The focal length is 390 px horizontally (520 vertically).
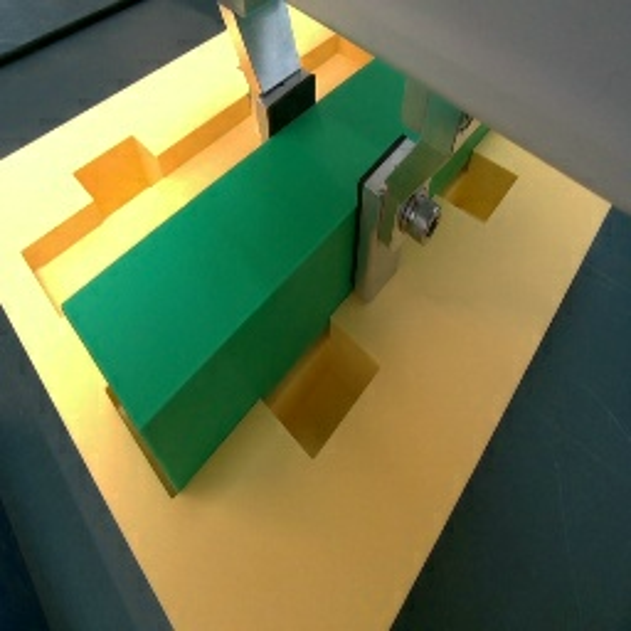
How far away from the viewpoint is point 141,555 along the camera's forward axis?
0.100 m

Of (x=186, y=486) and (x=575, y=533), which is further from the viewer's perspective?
(x=575, y=533)

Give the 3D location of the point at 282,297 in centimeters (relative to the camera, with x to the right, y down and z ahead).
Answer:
(-0.7, -0.4, 10.3)

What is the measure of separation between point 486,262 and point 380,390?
2.40 inches

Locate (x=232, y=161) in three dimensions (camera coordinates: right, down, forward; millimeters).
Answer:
(-39, -60, 200)

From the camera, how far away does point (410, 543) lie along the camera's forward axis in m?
0.099

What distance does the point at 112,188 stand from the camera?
20.0cm

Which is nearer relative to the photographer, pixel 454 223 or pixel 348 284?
pixel 348 284

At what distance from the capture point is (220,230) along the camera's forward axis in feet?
0.356

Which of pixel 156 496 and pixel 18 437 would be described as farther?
pixel 18 437

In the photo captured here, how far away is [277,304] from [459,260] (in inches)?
3.16

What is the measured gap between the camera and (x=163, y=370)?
0.088m

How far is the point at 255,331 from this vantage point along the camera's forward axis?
0.100m

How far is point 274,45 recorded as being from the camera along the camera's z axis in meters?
0.123

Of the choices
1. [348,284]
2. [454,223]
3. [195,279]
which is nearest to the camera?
[195,279]

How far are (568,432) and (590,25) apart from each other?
0.159 meters

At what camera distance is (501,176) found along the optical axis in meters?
0.177

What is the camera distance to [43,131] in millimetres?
303

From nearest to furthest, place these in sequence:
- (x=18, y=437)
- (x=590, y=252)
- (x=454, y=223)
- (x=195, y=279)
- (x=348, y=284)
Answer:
(x=195, y=279) → (x=348, y=284) → (x=454, y=223) → (x=18, y=437) → (x=590, y=252)

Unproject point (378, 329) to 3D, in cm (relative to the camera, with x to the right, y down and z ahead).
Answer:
(2.4, 0.4, 13.2)

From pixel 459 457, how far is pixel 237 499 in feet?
0.208

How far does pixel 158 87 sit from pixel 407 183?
17.3cm

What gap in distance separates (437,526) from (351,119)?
0.101 meters
